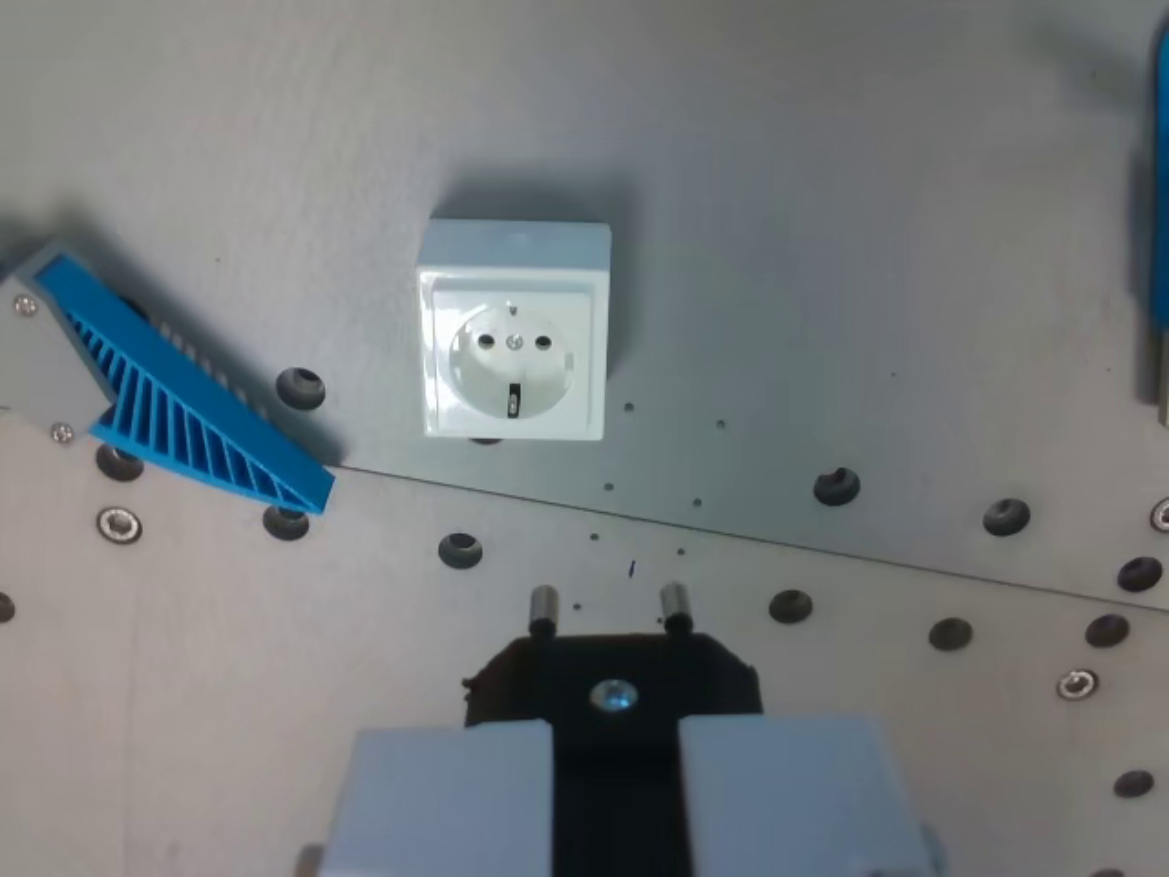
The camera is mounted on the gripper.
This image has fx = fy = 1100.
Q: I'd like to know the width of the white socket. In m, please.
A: approx. 0.057 meters
